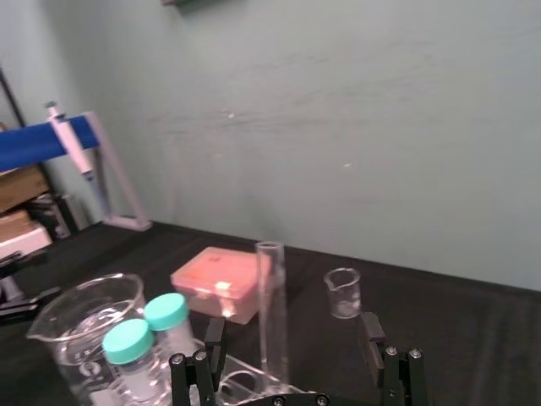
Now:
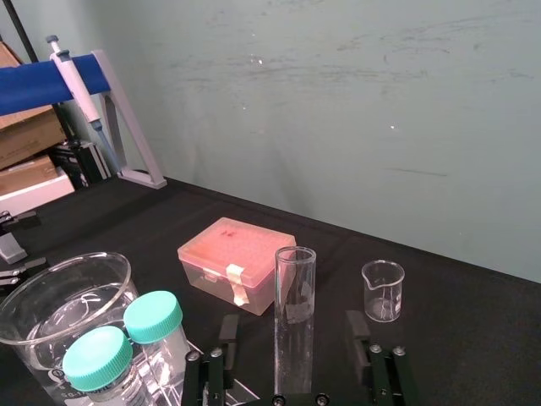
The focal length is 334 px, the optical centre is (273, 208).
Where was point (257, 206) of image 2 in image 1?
[236, 239]
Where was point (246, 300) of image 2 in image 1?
[233, 312]
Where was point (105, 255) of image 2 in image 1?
[121, 275]
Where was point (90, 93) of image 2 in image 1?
[84, 148]
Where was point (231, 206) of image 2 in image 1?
[212, 240]
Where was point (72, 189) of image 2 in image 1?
[49, 241]
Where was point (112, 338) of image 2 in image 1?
[139, 324]
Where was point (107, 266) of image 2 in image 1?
[123, 285]
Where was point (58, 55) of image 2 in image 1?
[56, 118]
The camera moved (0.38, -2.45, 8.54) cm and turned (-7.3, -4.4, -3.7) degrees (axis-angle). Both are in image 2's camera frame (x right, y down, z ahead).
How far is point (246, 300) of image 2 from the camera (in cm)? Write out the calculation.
Same point in image 1: (233, 312)
Lens distortion: small
Without the rotation = (233, 312) rotated by (7.3, 4.4, 3.7) degrees = (255, 264)
Disparity in y = 264 − 300 = -36 px
Pixels from centre = 264 − 208 = 56 px
Depth = (focal length × move down − pixels from centre × move ahead) / disparity = (334 × (-2.45) − 56 × 8.54) / (-36) = (-818.3 − 478.24) / (-36) = -1296.54 / (-36) = 36.0 cm
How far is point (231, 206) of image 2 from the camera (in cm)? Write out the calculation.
Same point in image 1: (212, 240)
Lens distortion: small
Without the rotation = (212, 240) rotated by (7.3, 4.4, 3.7) degrees = (238, 194)
Disparity in y = 194 − 206 = -12 px
Pixels from centre = 194 − 208 = -14 px
Depth = (focal length × move down − pixels from centre × move ahead) / disparity = (334 × (-2.45) − (-14) × 8.54) / (-12) = (-818.3 − (-119.56)) / (-12) = -698.74 / (-12) = 58.2 cm
